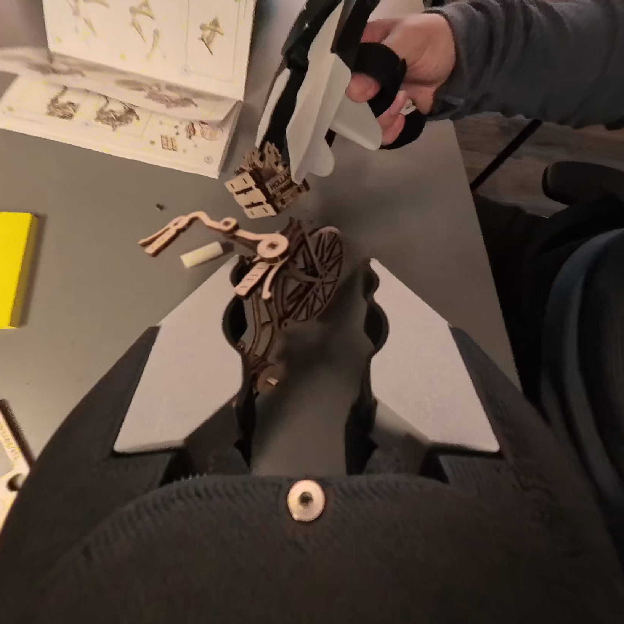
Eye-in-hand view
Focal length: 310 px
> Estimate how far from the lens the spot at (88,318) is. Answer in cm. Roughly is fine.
19
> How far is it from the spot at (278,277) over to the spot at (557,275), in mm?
335
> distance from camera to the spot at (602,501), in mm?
270
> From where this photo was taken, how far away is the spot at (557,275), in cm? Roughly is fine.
32
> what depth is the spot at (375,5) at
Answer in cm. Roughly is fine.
15
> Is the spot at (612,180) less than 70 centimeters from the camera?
yes
